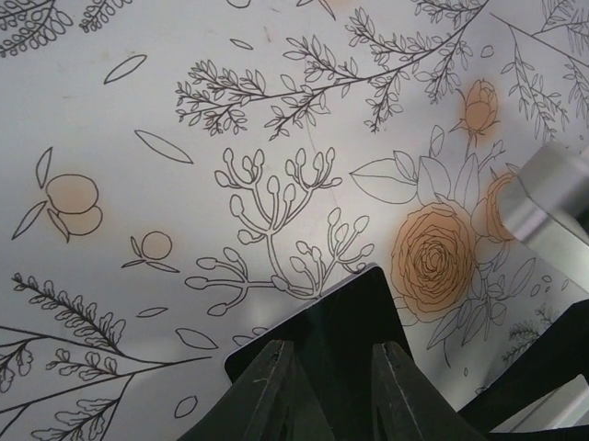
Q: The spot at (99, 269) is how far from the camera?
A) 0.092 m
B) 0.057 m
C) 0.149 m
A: A
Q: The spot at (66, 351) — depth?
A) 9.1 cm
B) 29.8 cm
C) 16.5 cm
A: A
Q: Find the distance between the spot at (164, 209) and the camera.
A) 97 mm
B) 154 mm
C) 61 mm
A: A
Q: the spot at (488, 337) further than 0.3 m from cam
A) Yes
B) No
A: B
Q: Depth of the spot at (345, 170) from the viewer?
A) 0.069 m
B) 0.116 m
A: B
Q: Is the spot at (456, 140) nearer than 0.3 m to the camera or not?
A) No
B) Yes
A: B
